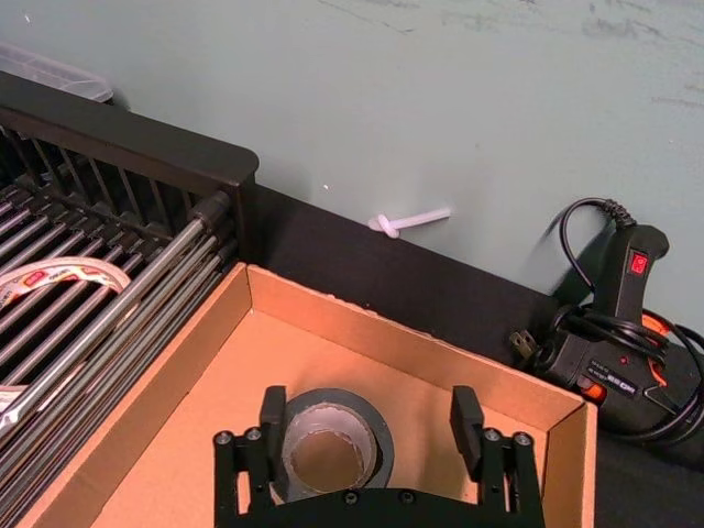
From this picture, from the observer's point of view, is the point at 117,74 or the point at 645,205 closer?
the point at 645,205

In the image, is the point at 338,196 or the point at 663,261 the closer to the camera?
the point at 663,261

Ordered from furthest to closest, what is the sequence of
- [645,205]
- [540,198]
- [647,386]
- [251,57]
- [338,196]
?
1. [338,196]
2. [251,57]
3. [540,198]
4. [645,205]
5. [647,386]

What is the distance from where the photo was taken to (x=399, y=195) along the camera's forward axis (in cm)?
31.6

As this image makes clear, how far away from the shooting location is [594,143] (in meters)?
0.233

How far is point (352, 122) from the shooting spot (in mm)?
293

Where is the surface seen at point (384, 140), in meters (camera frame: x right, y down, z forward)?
(0.020, -0.088, 0.291)

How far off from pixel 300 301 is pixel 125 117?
15.1 cm

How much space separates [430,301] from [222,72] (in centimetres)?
22.2

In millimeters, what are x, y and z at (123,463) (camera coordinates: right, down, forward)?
(-108, 90, 201)

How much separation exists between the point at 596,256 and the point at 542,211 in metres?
0.047

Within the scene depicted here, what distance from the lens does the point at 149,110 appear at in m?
0.377

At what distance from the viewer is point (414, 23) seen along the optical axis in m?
0.233

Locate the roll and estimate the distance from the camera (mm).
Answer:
(331, 449), 223 mm

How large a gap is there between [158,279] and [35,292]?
4.36 inches

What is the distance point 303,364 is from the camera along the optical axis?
25.4 cm

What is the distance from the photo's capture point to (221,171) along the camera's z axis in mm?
227

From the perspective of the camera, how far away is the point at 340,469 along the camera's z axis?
0.712ft
